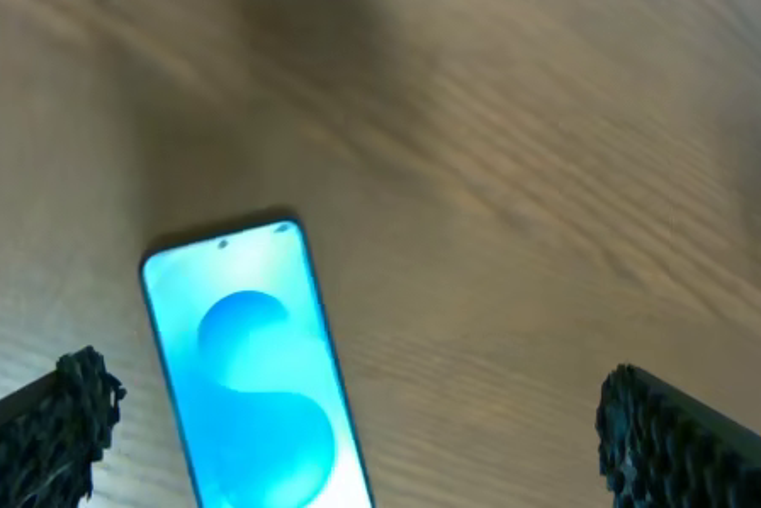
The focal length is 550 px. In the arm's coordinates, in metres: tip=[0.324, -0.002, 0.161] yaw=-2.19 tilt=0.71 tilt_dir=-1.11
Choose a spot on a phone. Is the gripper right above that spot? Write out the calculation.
Phone: at (247, 354)
Where the gripper would land: (217, 331)
Offset right in the image ≈ 0.013 m
Offset up in the image ≈ -0.010 m
Image right, in the arm's axes = (cos(yaw), sin(yaw)) = (cos(-2.19), sin(-2.19)) = (-0.580, -0.814)
Image up, in the arm's axes = (-sin(yaw), cos(yaw)) = (0.814, -0.580)
Move = offset right * image right + offset up * image up = 0.013 * (-0.580, -0.814) + (-0.010) * (0.814, -0.580) = (-0.016, -0.005) m
Goal = tip + move = (0.324, -0.002) + (-0.016, -0.005) = (0.308, -0.007) m
Distance to move = sqrt((-0.016)^2 + (-0.005)^2) = 0.017 m
Lined up (within 0.02 m)? 0.017 < 0.02, so yes
